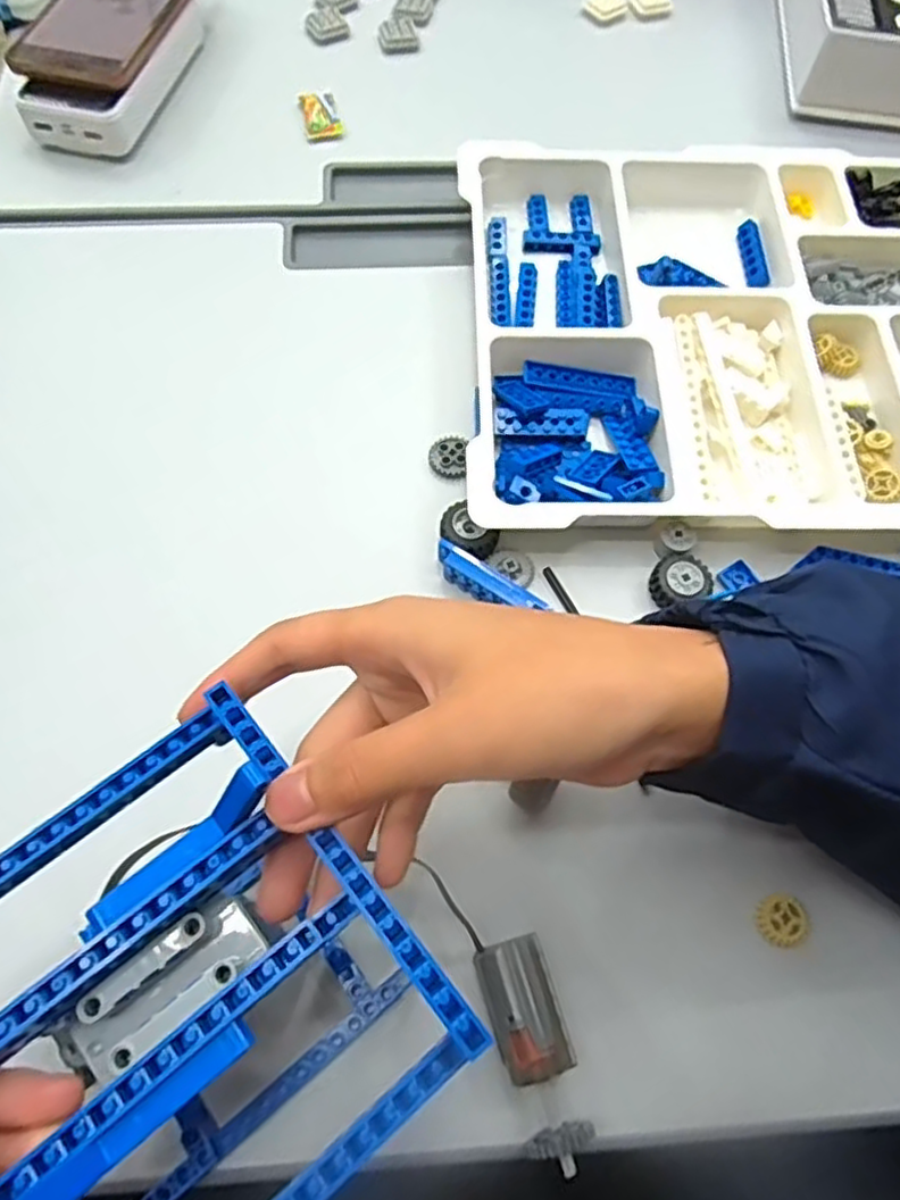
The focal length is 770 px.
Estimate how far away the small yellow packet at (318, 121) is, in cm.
51.4
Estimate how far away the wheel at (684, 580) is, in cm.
37.7
